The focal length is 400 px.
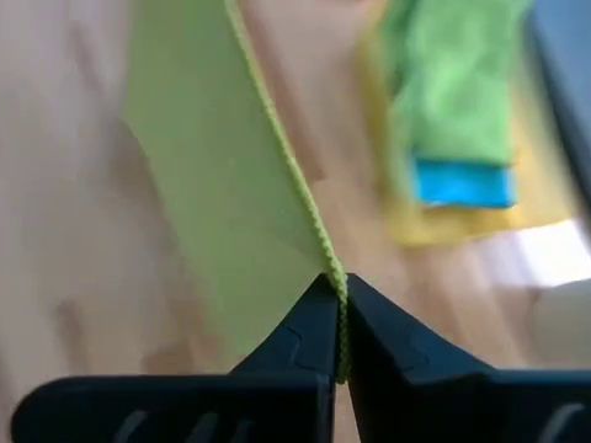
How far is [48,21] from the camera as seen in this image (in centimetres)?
35.9

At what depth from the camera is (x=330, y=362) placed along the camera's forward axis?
63mm

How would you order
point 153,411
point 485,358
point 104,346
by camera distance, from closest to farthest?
1. point 153,411
2. point 104,346
3. point 485,358

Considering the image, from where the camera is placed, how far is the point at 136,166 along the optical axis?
354 millimetres

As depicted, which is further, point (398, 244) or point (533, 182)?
point (533, 182)

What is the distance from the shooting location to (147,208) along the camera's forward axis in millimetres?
350

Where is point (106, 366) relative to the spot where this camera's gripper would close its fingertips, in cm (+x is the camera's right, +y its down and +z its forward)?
(-16.2, 9.6, 20.8)

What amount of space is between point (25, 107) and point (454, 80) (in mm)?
399

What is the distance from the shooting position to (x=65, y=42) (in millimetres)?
360

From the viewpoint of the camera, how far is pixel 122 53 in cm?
37.2

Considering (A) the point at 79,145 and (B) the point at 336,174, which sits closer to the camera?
(A) the point at 79,145

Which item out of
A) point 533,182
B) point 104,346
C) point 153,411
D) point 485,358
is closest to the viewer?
point 153,411

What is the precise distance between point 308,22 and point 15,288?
378 millimetres

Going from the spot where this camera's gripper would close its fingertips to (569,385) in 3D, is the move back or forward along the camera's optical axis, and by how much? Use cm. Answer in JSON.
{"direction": "back", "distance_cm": 7.5}

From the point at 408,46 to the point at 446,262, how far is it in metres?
0.23

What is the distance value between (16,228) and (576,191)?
60.6cm

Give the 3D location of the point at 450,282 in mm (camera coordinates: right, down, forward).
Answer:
(164, 65, 421)

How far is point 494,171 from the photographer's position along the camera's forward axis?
0.42m

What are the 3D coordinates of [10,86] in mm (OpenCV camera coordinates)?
(-241, -114, 339)

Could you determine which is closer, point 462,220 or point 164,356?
point 164,356

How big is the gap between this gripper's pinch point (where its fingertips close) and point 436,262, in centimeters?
34.2

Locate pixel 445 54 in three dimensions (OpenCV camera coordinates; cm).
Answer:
(15.3, -17.0, 40.4)

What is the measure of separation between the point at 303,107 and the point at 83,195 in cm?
22.4

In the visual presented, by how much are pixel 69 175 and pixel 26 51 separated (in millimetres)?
118

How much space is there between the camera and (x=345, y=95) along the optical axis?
43.1 centimetres

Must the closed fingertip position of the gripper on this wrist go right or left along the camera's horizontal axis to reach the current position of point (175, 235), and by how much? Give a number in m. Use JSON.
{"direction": "left", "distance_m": 0.117}

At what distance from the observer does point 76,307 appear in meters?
0.32
